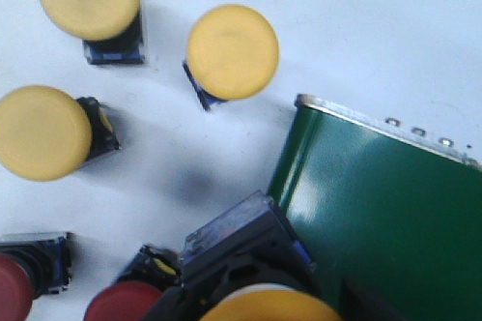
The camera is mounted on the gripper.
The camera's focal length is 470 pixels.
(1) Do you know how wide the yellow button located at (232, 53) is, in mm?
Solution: 37 mm.
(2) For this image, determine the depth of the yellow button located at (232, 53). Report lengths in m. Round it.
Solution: 0.20 m.
